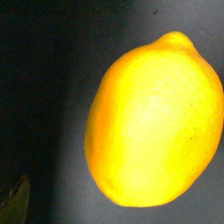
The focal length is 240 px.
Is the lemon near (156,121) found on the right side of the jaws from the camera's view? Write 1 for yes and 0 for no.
1
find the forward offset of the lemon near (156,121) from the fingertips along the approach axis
Roughly 0.6 centimeters.
